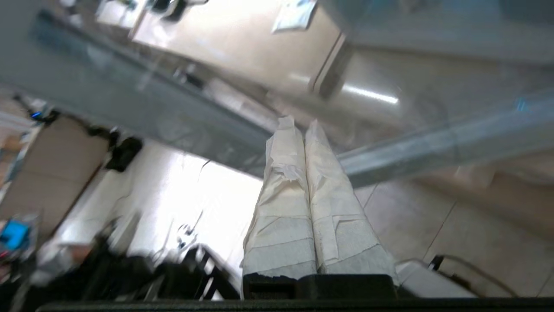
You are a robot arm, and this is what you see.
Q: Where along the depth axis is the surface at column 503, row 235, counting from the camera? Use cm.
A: ~94.5 cm.
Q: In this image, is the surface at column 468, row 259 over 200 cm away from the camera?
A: No.
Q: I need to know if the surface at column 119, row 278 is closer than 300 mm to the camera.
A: No.
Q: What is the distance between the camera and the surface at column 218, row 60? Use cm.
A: ~93.0 cm.
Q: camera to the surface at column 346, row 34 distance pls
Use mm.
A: ~485 mm.
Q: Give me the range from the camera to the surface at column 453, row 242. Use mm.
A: ~1031 mm.
